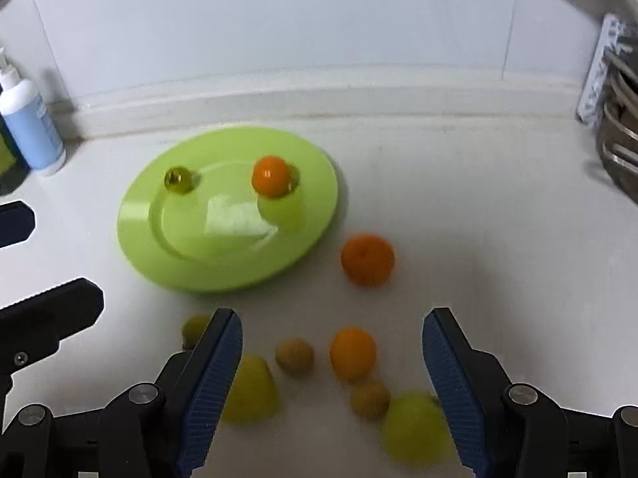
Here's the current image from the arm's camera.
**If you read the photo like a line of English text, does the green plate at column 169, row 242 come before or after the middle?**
Before.

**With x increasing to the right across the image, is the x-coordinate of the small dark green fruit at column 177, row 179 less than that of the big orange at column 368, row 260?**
Yes.

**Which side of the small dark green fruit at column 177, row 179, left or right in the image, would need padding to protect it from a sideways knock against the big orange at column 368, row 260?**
Right.

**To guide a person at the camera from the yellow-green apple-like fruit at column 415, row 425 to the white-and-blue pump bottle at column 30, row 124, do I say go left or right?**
Left.

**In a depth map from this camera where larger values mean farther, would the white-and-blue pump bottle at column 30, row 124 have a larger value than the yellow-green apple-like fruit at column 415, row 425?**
Yes.

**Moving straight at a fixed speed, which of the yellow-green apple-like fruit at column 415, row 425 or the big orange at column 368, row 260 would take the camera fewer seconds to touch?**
The yellow-green apple-like fruit.

